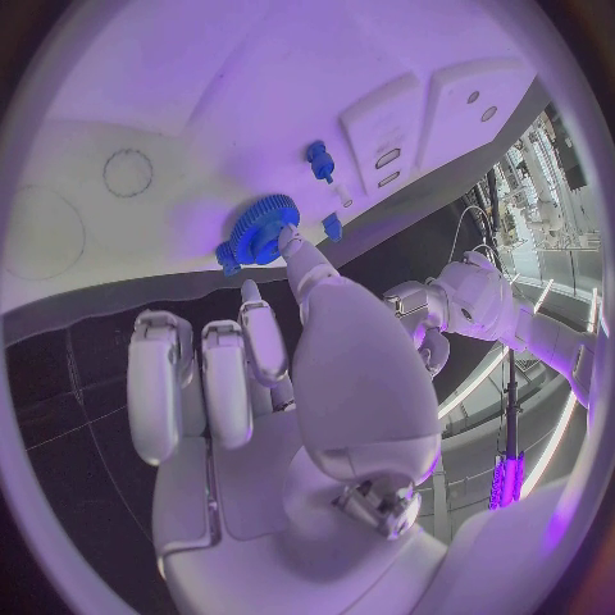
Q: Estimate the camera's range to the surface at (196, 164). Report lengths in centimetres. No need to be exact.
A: 6 cm.
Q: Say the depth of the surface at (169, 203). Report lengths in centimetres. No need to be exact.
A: 7 cm.
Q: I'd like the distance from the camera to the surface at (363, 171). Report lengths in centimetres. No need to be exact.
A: 12 cm.
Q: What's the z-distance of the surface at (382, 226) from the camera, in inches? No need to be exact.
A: 14 in.
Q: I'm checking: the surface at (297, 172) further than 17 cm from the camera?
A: Nope.
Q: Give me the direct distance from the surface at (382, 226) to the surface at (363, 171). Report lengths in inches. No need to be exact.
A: 11 in.
